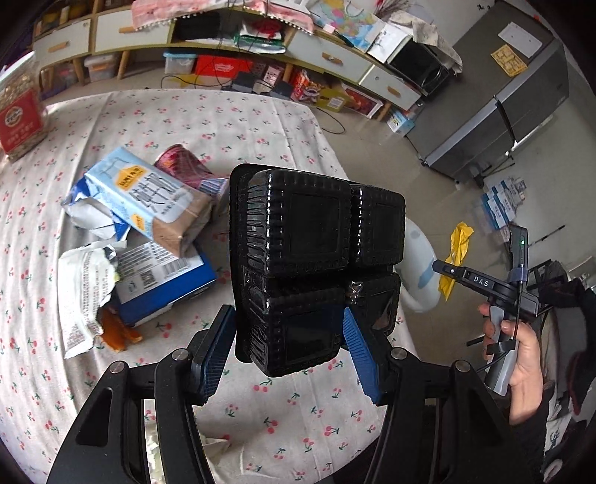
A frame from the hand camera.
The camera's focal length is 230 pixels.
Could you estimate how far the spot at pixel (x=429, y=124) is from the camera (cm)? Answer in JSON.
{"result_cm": 122.4}
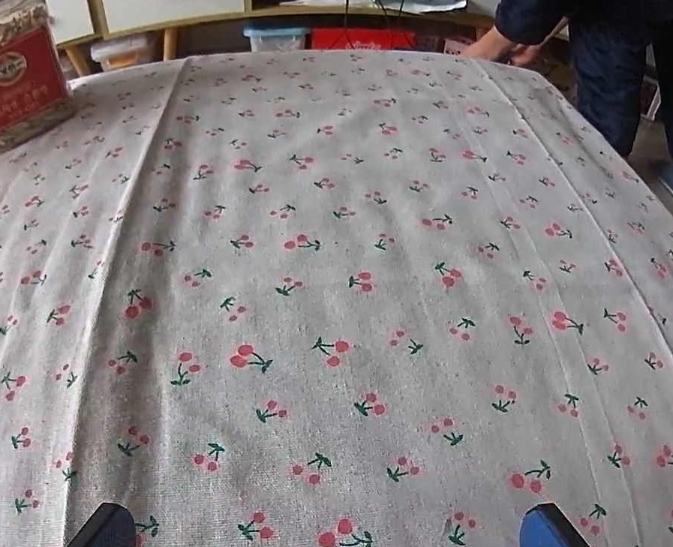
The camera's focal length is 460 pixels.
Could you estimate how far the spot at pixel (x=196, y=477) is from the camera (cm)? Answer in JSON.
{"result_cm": 15.4}
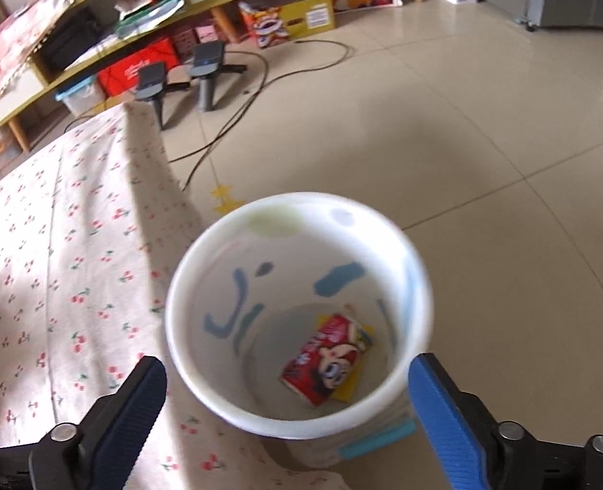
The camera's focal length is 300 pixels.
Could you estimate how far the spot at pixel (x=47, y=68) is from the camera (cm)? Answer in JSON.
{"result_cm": 65.8}
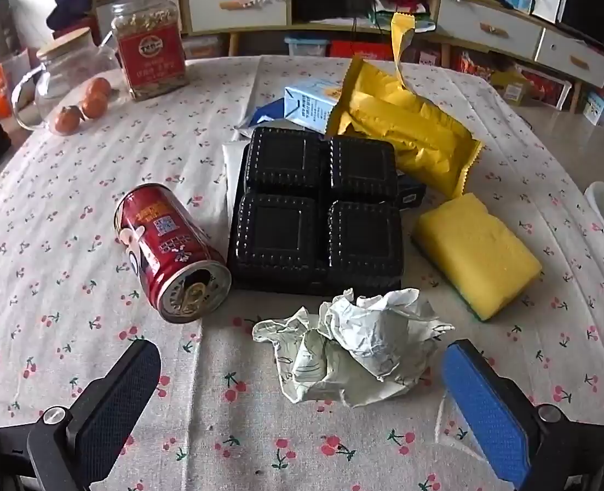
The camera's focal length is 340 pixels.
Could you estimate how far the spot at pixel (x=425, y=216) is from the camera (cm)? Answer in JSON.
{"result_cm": 22.2}
